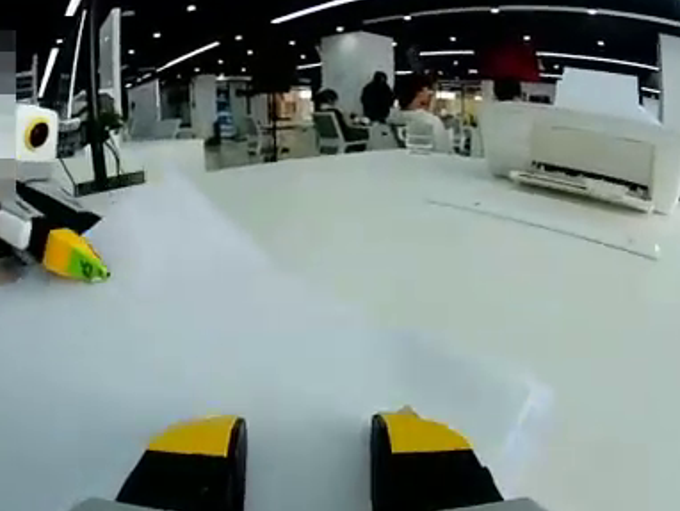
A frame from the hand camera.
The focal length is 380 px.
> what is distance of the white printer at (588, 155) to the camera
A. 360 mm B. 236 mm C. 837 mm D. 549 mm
D
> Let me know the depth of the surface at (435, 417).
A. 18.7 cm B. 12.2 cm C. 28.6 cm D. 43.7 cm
B
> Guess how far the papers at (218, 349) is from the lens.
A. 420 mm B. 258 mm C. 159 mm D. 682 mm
C
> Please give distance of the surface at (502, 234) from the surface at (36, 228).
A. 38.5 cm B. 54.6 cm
A
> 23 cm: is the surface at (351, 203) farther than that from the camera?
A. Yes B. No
A
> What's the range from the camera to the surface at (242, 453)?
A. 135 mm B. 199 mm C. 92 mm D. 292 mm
C
